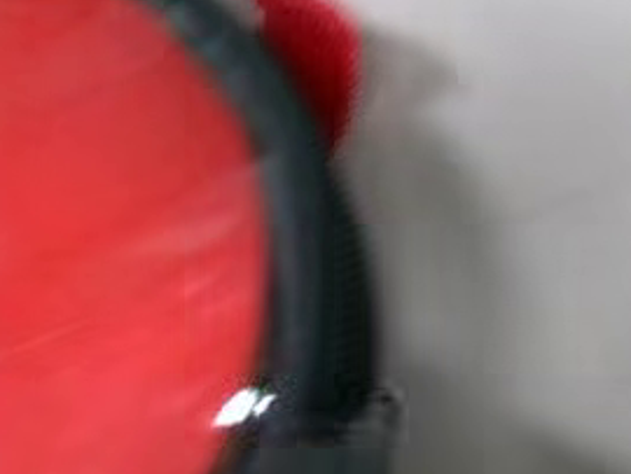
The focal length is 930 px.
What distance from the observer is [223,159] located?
121 mm

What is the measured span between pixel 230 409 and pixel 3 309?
0.040m

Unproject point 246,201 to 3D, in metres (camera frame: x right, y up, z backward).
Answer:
(-0.008, 0.004, -0.116)

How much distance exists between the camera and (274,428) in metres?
0.098

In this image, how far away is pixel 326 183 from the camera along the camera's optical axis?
0.114 meters

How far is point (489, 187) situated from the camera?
138 millimetres

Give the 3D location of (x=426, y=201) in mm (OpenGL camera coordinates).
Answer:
(17, 5, -141)

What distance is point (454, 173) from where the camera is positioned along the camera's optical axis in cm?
14.1

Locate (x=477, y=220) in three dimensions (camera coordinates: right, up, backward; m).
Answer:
(0.024, 0.002, -0.136)

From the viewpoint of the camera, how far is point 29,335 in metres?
0.123

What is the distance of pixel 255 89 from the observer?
0.409 ft

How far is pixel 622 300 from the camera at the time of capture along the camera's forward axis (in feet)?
0.399

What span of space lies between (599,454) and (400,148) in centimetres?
5.9

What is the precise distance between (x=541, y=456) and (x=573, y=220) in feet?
0.117

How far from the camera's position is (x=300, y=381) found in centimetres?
10.0
